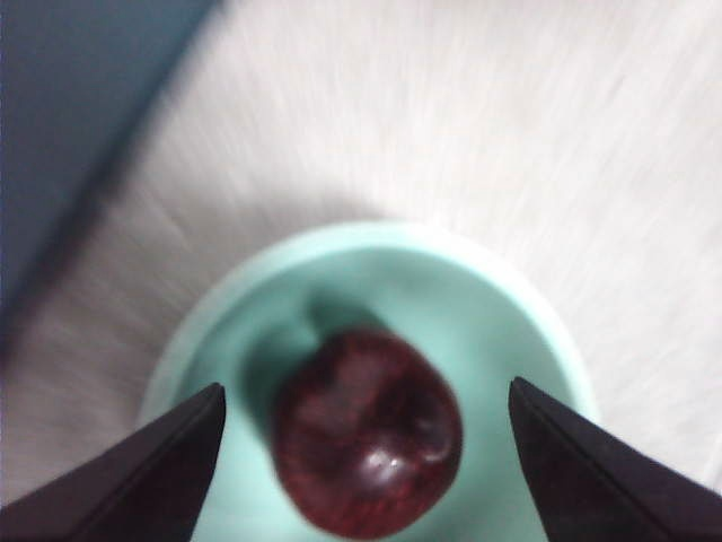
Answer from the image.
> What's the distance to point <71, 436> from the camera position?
Estimated at 18.0 centimeters.
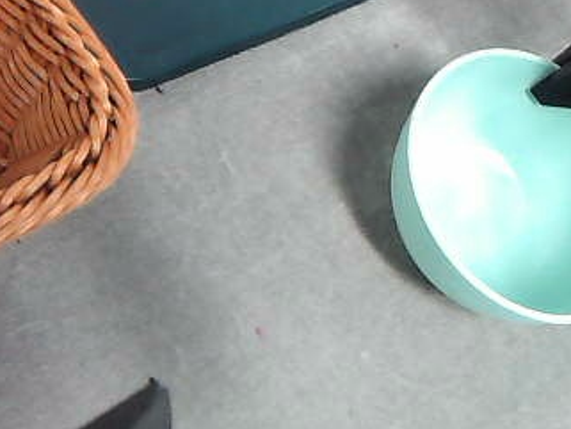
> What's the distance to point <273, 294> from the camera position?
Estimated at 33.2 centimeters.
